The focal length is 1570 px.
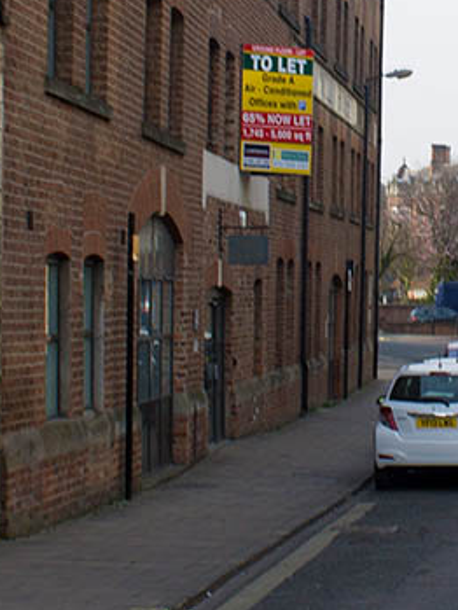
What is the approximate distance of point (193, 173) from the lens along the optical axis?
22.5 meters

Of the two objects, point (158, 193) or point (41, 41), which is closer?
point (41, 41)

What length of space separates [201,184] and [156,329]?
3.32 metres

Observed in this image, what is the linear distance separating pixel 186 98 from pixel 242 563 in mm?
9770

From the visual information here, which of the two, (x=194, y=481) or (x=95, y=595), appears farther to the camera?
(x=194, y=481)

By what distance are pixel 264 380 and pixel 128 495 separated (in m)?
11.2

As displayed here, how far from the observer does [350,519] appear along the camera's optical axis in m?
17.2

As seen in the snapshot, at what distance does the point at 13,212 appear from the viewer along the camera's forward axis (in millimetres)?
14657

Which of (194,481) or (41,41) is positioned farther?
(194,481)

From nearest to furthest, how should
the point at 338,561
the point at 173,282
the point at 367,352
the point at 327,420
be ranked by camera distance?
the point at 338,561 < the point at 173,282 < the point at 327,420 < the point at 367,352

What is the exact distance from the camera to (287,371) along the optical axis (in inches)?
1260

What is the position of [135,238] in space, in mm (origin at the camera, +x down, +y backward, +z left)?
(-807, -19057, 1131)

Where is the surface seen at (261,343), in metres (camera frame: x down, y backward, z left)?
(0.71, -29.31, -0.61)

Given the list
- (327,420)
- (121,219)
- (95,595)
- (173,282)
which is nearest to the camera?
(95,595)

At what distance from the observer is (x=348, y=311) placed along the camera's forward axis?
142 feet

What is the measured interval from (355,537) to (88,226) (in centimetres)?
442

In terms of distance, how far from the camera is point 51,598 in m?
11.4

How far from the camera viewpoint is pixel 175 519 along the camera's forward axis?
1648 cm

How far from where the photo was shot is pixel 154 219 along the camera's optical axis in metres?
20.7

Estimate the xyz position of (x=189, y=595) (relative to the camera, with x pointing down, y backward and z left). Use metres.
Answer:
(2.16, -11.79, 0.29)

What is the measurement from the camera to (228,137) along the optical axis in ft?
83.6

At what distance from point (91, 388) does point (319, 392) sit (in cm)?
2007

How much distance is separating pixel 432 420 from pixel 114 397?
14.1 feet
